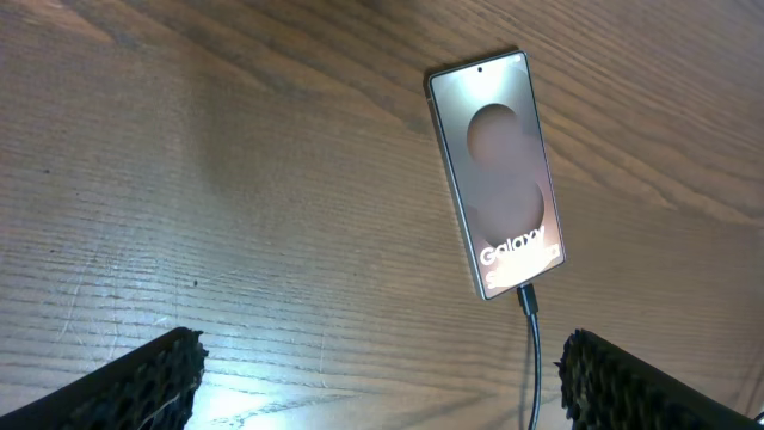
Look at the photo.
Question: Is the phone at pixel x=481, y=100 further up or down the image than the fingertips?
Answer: Up.

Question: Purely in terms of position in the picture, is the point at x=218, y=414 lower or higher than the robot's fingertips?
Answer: Lower.

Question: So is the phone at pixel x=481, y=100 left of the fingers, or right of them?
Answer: Right.

